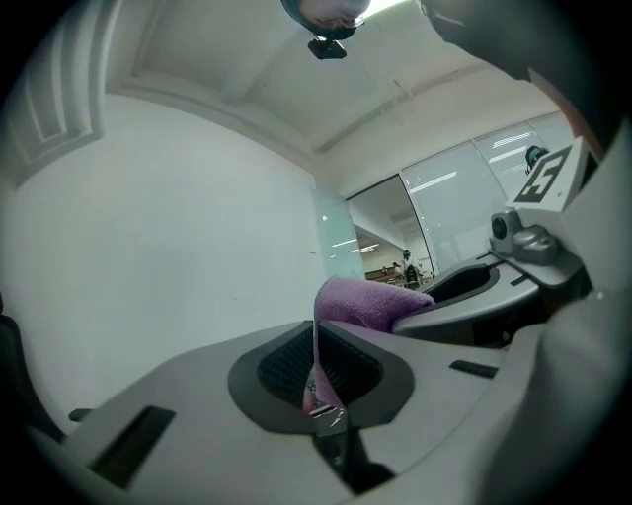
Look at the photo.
Operator: What distance is the surface at (177,250) from the camera at?
Robot: Estimated at 61 cm.
Operator: Give the depth of the surface at (333,230) relative to the camera.
Robot: Maybe 177 cm.
Operator: how far away is the surface at (287,301) from the surface at (333,230)
Robot: Roughly 103 cm.
Operator: Which is the more distant of the surface at (264,146) and the surface at (287,301)?
Robot: Probably the surface at (264,146).
